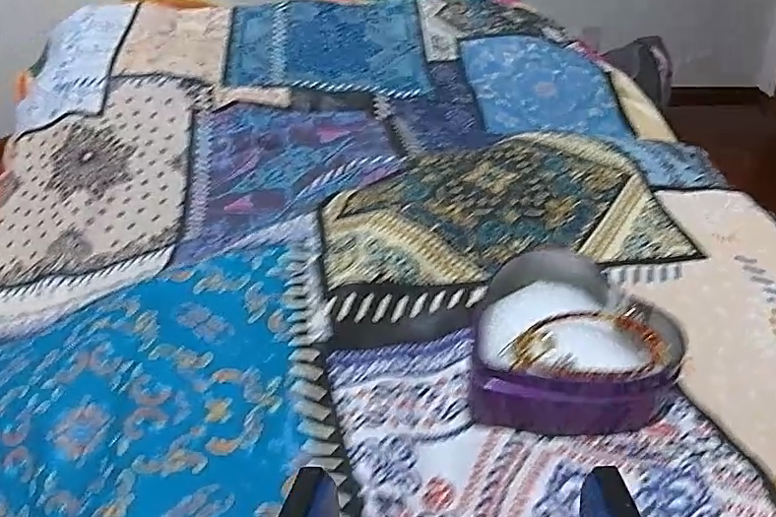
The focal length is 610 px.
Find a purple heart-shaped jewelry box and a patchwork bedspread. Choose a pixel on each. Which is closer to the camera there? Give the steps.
Purple heart-shaped jewelry box: at (573, 375), depth ~ 24.0 cm
Patchwork bedspread: at (145, 385), depth ~ 26.6 cm
Depths: 24.0 < 26.6
Answer: purple heart-shaped jewelry box
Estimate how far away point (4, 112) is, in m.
1.131
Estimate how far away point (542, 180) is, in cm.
39.9
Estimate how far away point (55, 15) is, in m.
1.049
